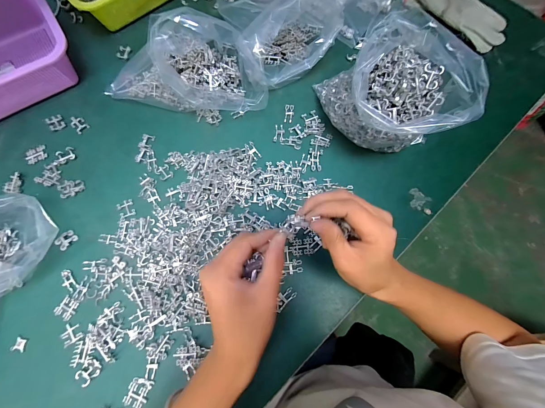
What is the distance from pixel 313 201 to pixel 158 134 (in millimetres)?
327

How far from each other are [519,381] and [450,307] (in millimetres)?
88

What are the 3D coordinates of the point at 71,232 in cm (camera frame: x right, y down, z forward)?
(-30.6, 4.4, 38.2)

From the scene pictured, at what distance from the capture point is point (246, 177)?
15.46 inches

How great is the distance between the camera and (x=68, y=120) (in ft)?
1.39

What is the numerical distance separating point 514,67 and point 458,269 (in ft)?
3.03

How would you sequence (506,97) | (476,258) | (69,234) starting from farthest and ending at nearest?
1. (476,258)
2. (506,97)
3. (69,234)

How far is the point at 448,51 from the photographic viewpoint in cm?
28.9

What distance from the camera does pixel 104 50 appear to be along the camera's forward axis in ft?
1.50

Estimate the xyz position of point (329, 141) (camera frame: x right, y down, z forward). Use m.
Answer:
(0.095, -0.106, 0.421)

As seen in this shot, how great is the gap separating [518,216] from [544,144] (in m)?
0.41

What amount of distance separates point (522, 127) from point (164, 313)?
1735 mm

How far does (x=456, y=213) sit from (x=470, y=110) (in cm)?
110.5

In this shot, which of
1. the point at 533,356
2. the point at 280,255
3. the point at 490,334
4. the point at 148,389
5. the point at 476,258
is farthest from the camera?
the point at 476,258

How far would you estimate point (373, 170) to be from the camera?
1.343ft

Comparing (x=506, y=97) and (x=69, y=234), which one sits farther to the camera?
(x=506, y=97)

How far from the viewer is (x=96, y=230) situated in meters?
0.39

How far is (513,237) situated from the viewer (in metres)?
1.17

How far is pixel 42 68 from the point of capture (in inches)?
14.47

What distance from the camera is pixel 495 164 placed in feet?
4.36

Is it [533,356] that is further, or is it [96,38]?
[96,38]

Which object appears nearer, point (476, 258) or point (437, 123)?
point (437, 123)

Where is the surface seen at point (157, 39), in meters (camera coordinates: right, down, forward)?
(-0.151, -0.216, 0.327)
